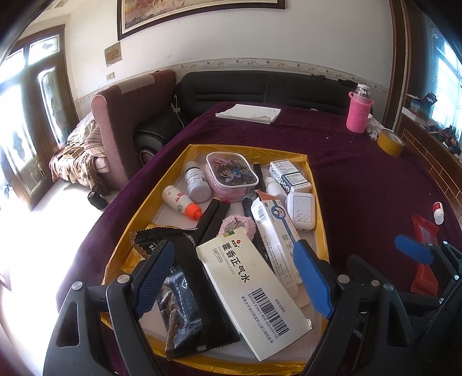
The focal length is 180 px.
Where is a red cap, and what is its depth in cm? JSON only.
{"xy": [193, 212], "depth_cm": 23.3}
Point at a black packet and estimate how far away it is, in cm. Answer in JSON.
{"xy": [204, 325], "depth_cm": 10.5}
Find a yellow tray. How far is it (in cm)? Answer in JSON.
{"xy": [124, 257], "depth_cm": 16.7}
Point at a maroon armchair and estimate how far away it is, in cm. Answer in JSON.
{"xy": [119, 107], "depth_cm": 93.5}
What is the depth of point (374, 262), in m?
0.176
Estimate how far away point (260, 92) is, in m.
1.292
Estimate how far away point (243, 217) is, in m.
0.208
